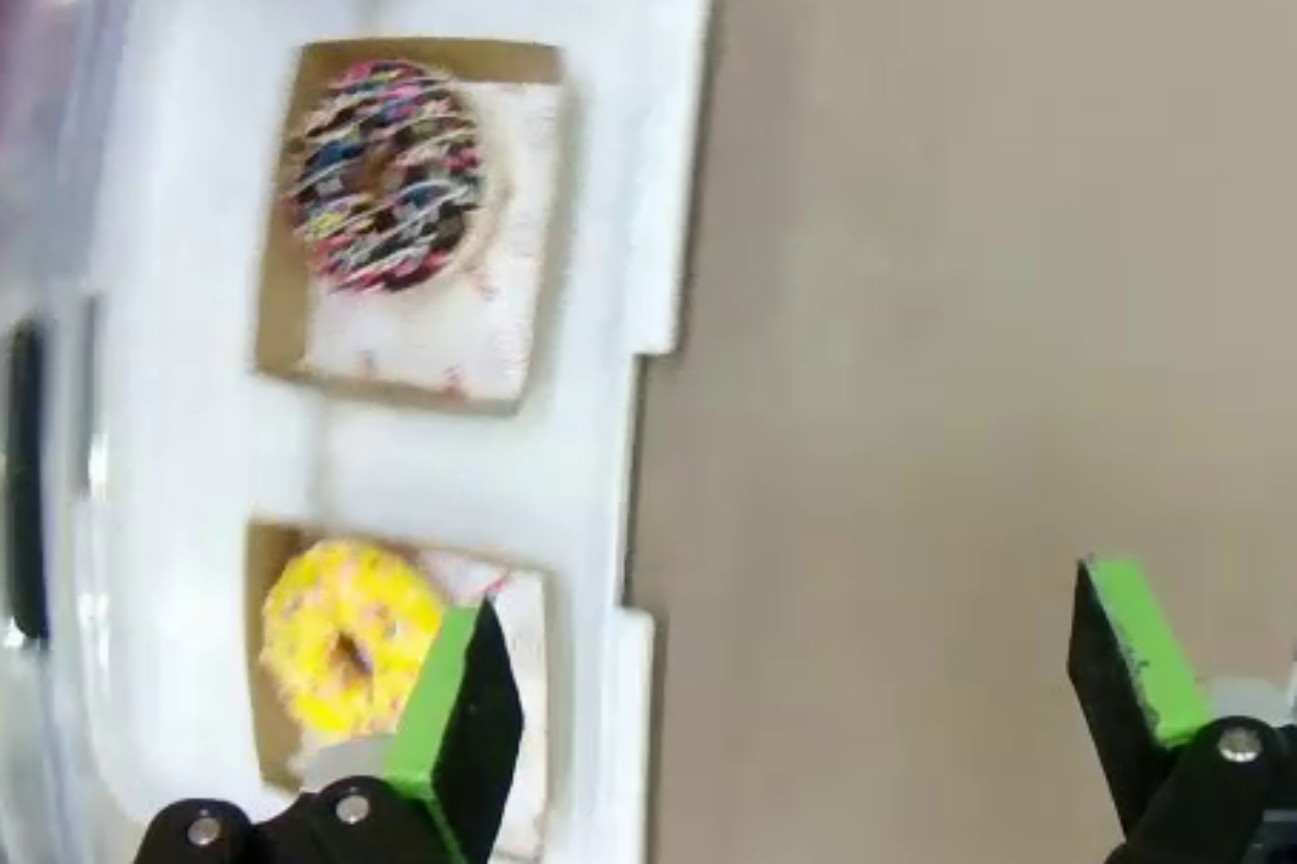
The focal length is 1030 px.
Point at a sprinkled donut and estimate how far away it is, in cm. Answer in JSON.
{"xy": [383, 161], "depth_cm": 38.2}
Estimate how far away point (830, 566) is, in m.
0.39
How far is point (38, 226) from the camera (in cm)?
23.9
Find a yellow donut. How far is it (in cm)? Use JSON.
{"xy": [352, 617], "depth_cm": 38.2}
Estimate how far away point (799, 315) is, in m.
0.39
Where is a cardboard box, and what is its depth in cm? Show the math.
Pixel: (448, 343)
Edges: (389, 402), (436, 37)
Apparent size = sqrt((436 - 389)^2 + (402 - 37)^2) = 368 px
Real size: about 15.1 cm
Distance from the camera = focal length * real size / apparent size = 1030 * 15.1 / 368 = 42.3 cm
